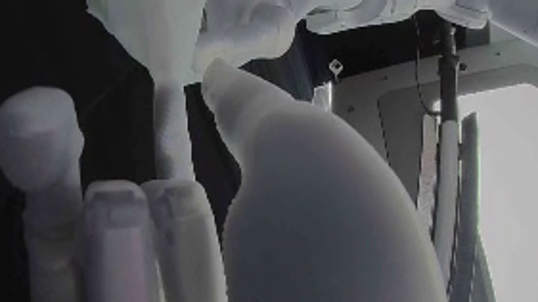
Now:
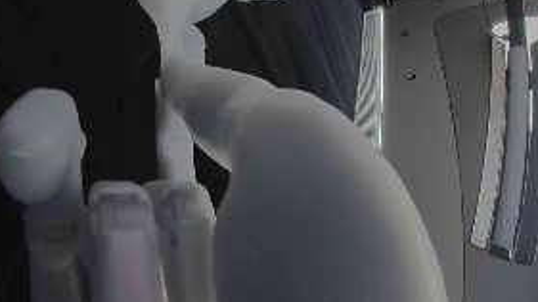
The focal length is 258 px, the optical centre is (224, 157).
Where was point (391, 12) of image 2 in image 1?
[339, 88]
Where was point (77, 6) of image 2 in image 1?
[35, 41]
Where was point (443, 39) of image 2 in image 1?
[386, 115]
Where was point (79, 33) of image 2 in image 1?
[33, 68]
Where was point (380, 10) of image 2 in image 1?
[328, 86]
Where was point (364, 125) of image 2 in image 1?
hidden
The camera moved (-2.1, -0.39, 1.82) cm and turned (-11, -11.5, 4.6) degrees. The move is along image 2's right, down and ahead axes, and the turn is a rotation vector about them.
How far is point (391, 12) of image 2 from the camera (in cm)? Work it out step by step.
In image 1: (339, 88)
Lens distortion: too large to triangulate
Estimated depth ≈ 219.4 cm
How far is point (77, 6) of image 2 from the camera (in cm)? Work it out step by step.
In image 1: (35, 41)
Lens distortion: too large to triangulate
Estimated depth ≈ 47.1 cm
